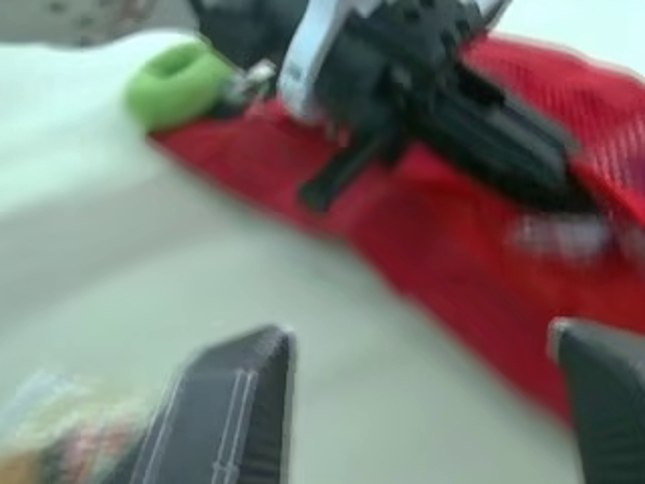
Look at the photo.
Depth to the spot at pixel <525, 194>, please. Say it as you would aloud.
Answer:
thirty-one centimetres
In terms of distance from the camera, does the spot at pixel <261, 222> exceed the spot at pixel <478, 287>? Write 1 for yes and 0 for no.
Answer:
1
Need depth of the spot at pixel <408, 103> from the camera. Say it as you would aloud.
Answer:
thirty-one centimetres
Checking: how far is the spot at pixel <583, 283> from the spot at pixel <478, 287>? Say it as you would aloud.
Answer:
four centimetres
How far is it from the spot at pixel <525, 194> over to the spot at pixel <365, 33>? Say it as you would aloud.
Answer:
nine centimetres
How far into the scene is the spot at pixel <446, 124>, counting from the camera? Say it as you would aloud.
Answer:
thirty-one centimetres
